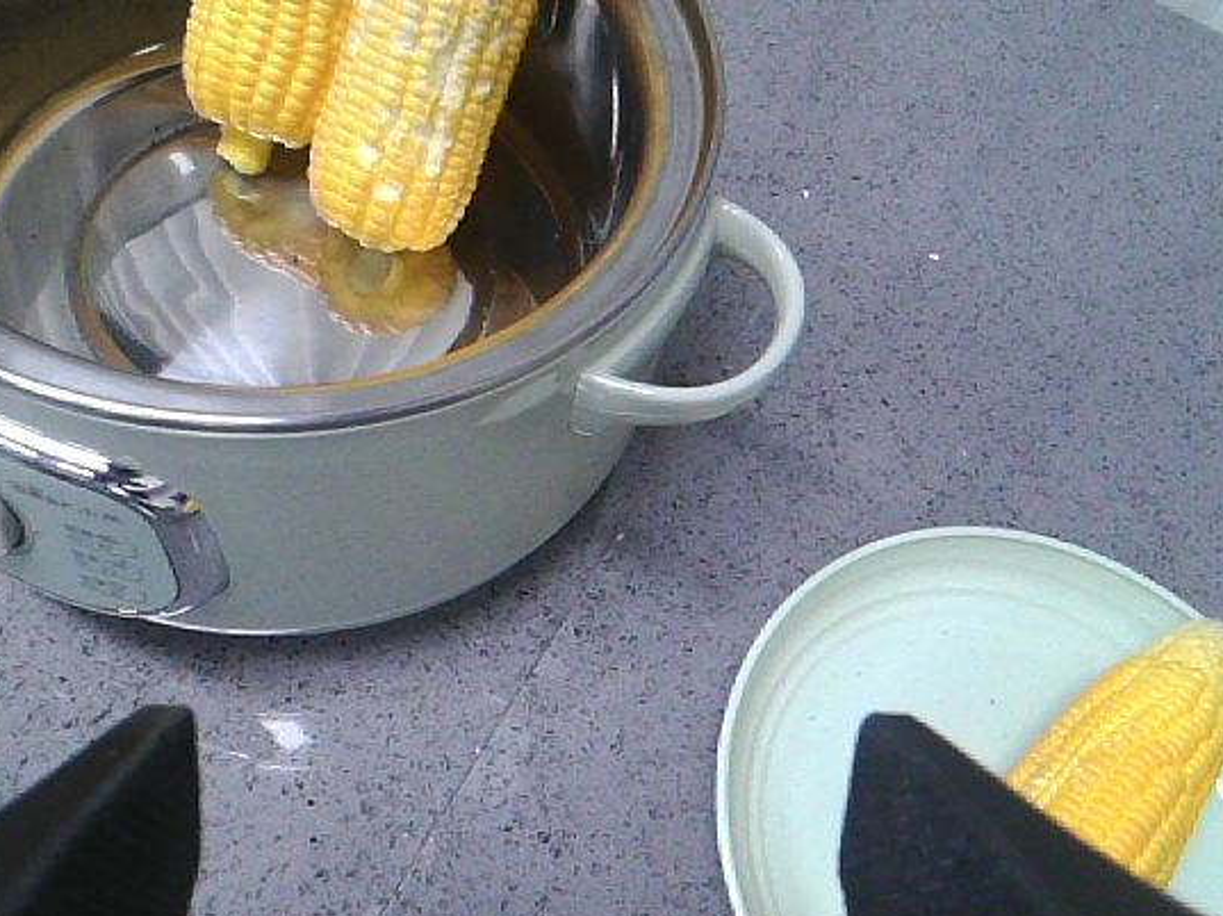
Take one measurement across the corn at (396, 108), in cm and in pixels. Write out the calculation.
Physical size ≈ 4.7 cm
Edges: (328, 90), (490, 134)
Size in pixels = √((490 − 328)² + (134 − 90)²) = 168 px
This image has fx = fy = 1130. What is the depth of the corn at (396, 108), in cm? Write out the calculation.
Distance from the camera = focal length × physical size ÷ size in pixels = 1130 × 4.7 ÷ 168 = 31.6 cm
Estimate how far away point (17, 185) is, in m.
0.340
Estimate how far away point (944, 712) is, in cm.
36.7
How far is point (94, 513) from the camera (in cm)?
25.4
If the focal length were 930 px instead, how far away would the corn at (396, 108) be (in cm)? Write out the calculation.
Distance from the camera = focal length × physical size ÷ size in pixels = 930 × 4.7 ÷ 168 = 26.0 cm
